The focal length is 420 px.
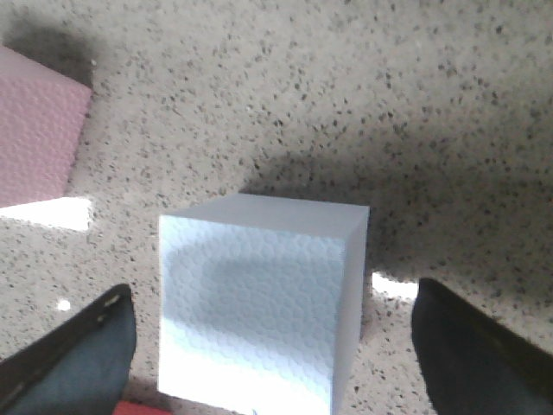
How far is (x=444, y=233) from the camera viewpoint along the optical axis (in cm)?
16.5

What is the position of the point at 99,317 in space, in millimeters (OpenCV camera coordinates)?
(-38, 27, 95)

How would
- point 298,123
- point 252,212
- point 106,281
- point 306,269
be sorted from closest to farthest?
point 306,269, point 252,212, point 298,123, point 106,281

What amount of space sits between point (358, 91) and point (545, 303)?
10.5 cm

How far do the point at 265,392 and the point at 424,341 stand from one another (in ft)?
0.164

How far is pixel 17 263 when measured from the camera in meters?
0.237

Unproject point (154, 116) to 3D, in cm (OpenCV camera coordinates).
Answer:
(-5.6, -3.8, 19.9)

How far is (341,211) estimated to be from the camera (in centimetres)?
15.9

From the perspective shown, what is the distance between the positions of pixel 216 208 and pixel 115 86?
96mm

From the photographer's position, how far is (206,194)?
0.641 feet

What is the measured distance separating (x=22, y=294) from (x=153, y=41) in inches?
6.19

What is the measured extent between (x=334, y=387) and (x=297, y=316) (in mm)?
25

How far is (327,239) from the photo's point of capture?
4.57 inches

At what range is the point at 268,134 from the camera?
182 millimetres

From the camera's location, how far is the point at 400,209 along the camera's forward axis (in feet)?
0.554

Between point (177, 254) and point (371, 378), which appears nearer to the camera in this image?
point (177, 254)

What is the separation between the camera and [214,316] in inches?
5.13

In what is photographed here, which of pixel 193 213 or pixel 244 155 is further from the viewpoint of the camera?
pixel 244 155

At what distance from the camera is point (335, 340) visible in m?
0.120

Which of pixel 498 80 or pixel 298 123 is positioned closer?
pixel 498 80

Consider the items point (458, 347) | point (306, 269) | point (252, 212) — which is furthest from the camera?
point (252, 212)

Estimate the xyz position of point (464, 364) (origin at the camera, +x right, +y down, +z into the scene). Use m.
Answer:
(0.040, 0.035, 0.091)

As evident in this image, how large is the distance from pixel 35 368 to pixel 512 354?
3.36 inches
